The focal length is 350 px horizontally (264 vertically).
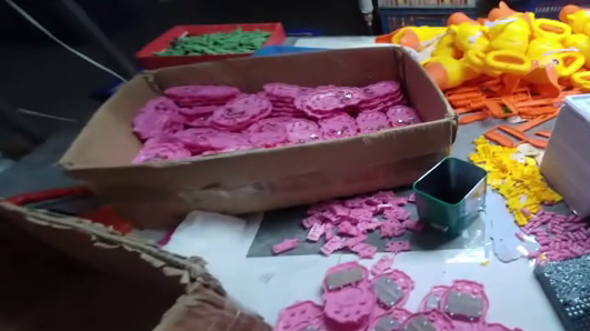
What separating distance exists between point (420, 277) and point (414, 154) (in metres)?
0.194

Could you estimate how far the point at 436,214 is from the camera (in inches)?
17.07

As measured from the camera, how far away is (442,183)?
44.3cm

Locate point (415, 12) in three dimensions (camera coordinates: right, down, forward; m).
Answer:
(0.617, -1.148, 1.867)

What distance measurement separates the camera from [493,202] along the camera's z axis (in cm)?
43.5

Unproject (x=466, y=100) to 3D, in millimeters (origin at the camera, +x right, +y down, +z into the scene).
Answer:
(305, -164, 609)

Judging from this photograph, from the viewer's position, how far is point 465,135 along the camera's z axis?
0.556 metres

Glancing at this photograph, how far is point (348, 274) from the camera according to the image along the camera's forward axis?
0.425m

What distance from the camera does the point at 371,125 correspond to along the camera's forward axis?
591 millimetres

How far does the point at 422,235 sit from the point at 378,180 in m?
0.116

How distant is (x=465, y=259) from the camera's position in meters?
0.394

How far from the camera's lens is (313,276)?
0.458m

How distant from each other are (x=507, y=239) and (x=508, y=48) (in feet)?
1.538

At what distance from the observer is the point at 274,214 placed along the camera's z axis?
56.1 cm

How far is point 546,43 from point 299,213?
2.093 feet

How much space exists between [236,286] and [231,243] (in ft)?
0.229

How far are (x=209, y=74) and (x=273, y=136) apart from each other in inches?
8.29

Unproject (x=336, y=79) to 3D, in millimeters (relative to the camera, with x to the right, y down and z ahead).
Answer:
(69, -210, 675)
